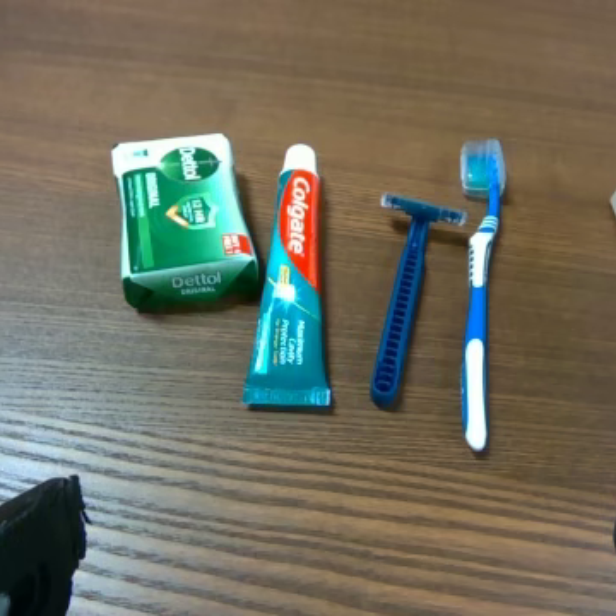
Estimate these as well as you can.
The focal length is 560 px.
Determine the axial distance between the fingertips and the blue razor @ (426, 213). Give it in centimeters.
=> 20.6 cm from the fingertips.
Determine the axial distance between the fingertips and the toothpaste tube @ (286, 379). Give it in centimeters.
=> 11.8 cm from the fingertips.
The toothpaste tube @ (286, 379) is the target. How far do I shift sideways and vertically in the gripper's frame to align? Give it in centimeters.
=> Shift 2.7 cm to the left and 5.2 cm down.
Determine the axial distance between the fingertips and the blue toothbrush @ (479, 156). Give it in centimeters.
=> 25.7 cm from the fingertips.
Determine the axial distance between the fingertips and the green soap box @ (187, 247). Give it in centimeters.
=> 15.1 cm from the fingertips.
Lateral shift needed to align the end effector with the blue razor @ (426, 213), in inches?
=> My estimate is 1.5 in to the right.
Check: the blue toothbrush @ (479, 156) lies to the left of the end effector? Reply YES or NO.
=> NO.
